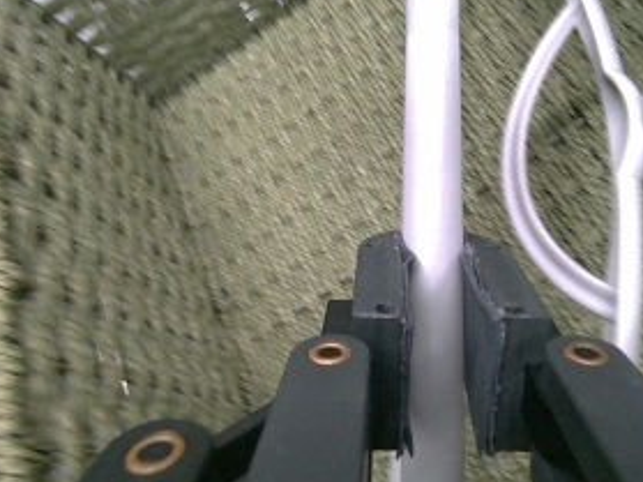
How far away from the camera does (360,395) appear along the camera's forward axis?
0.063 meters

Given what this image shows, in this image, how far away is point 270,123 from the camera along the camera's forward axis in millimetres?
287

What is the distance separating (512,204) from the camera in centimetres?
17.0

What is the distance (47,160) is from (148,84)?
0.137 m

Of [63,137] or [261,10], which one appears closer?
[63,137]

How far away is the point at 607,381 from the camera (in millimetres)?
62

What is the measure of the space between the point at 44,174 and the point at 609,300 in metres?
0.199

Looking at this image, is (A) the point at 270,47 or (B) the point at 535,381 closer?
(B) the point at 535,381

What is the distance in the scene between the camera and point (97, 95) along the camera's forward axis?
0.274 meters

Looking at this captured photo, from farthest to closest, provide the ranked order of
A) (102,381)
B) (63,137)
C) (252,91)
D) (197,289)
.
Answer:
1. (252,91)
2. (197,289)
3. (63,137)
4. (102,381)

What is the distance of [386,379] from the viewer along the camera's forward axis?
7.9 centimetres

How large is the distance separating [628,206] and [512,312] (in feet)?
0.282

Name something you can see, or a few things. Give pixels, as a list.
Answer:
- grey hanger (432, 144)

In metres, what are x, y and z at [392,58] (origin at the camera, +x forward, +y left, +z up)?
(0.265, -0.039, 0.097)

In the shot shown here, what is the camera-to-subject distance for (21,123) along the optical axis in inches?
7.98

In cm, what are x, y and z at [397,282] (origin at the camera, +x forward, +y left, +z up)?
(8.7, -1.3, -0.7)

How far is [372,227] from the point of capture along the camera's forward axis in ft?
0.769
